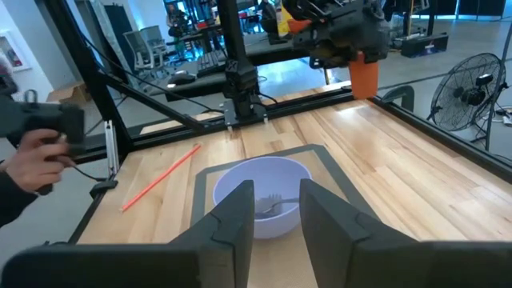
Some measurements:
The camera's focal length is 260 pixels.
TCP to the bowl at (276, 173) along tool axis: 12.1 inches
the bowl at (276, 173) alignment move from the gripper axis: 1.1 inches to the right, 5.7 inches down
